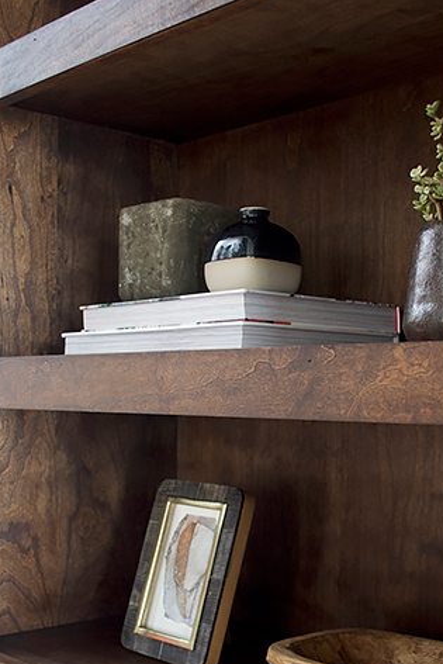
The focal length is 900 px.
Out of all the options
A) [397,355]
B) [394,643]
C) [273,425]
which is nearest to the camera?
[397,355]

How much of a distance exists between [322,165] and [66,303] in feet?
1.30

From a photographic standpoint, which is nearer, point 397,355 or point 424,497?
point 397,355

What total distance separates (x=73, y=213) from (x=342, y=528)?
571 millimetres

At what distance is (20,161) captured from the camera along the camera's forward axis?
48.6 inches

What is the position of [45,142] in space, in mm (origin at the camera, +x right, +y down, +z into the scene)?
(-233, -248, 1262)

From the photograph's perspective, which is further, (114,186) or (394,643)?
(114,186)

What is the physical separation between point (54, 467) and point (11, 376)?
225mm

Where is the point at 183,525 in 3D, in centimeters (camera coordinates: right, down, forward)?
(-5, 24, 113)

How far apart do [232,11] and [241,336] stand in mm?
290

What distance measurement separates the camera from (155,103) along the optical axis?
119cm

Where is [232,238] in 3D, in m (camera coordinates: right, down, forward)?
(0.01, -0.10, 0.99)

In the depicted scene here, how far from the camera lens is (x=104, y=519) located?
1303mm

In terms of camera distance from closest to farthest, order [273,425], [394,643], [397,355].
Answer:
[397,355] → [394,643] → [273,425]

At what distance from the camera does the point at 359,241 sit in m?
1.12

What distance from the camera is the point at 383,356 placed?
660 millimetres

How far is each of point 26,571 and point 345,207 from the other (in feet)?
2.09

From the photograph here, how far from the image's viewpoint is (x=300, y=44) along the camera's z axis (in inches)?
37.4

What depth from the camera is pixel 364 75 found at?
105 cm

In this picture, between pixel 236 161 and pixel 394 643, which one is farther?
pixel 236 161

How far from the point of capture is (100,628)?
1232 millimetres

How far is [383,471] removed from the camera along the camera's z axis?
1.06 m

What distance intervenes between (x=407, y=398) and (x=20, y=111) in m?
0.79
